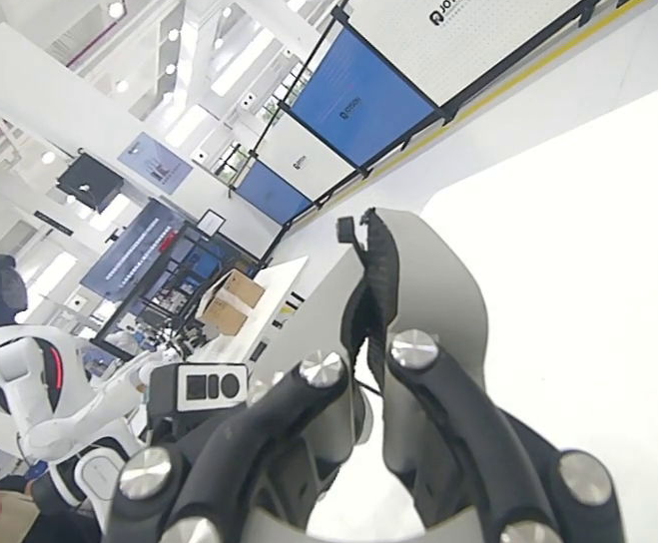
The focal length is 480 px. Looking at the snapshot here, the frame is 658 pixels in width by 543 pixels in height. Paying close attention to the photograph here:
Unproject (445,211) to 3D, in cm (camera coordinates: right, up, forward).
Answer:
(18.2, 9.2, 64.9)

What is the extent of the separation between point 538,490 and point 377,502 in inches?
14.83

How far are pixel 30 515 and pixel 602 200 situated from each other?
186.7cm

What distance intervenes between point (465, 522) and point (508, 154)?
86.12 inches

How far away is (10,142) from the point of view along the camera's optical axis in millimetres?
5361

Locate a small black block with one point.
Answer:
[350,233]

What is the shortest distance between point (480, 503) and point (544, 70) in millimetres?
2546

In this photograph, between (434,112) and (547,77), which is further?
(434,112)

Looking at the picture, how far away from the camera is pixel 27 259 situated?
546.2cm

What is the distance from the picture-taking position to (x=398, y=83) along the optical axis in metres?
2.981

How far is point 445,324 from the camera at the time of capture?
0.097 m

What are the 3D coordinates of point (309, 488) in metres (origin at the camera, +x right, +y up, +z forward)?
(-0.002, -0.041, 0.090)

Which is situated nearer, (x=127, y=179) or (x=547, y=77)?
(x=547, y=77)

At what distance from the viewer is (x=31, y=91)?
4162 millimetres

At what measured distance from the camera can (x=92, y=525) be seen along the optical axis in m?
1.664

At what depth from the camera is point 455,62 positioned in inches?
103.45

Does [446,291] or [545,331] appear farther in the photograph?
[545,331]

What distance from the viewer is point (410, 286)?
0.331 feet
